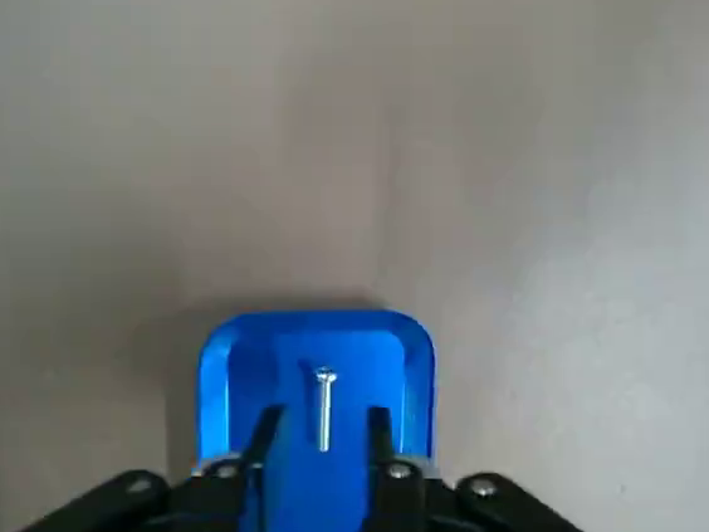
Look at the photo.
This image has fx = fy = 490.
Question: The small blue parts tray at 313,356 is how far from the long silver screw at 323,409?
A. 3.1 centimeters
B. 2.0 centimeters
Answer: B

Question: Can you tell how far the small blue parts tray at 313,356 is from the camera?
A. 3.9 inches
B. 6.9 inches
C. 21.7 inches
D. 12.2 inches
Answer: B

